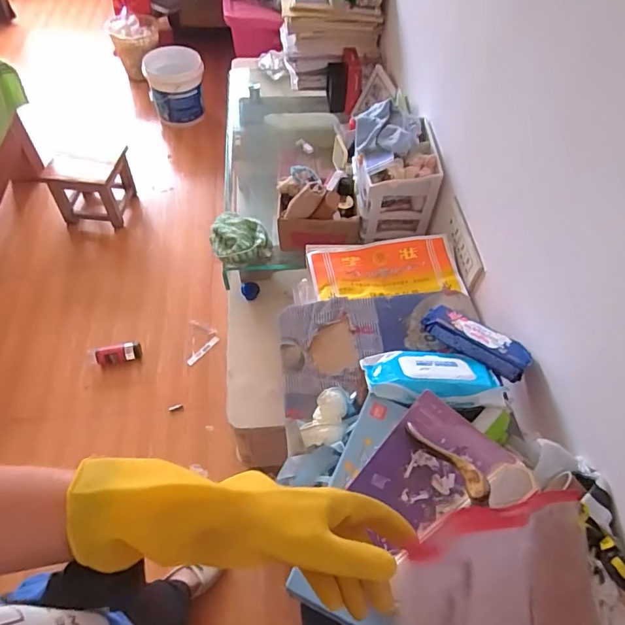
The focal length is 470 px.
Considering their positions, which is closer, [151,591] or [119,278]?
[151,591]

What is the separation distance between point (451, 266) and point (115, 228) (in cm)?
138.1

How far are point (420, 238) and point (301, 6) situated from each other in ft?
2.722

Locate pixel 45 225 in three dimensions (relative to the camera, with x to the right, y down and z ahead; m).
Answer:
(-1.004, -0.326, 1.775)

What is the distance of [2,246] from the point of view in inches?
67.81

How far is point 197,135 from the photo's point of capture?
2.018 meters

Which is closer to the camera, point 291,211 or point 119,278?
point 291,211

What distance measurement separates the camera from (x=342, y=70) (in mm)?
1429

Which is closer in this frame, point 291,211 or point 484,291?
point 291,211

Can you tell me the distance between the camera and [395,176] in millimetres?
977

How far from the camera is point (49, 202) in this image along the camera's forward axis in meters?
1.816

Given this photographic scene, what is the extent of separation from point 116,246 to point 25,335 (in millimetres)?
448

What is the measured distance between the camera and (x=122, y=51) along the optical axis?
7.248ft

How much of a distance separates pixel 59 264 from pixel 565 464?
1.724 meters

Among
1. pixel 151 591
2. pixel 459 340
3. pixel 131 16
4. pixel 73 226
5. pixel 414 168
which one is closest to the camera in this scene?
pixel 459 340

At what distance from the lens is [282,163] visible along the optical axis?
172.1cm

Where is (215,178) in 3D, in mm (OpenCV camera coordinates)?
(-406, -559, 1974)

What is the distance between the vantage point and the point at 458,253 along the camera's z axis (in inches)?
35.95

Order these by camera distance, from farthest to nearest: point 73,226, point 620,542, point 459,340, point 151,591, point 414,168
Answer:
point 73,226 > point 151,591 > point 414,168 > point 459,340 > point 620,542

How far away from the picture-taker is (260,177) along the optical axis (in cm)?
176.2

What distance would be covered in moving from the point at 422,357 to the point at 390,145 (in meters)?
0.523

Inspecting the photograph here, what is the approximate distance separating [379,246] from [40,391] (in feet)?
3.787

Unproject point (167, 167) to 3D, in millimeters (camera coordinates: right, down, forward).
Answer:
(-639, -642, 2082)
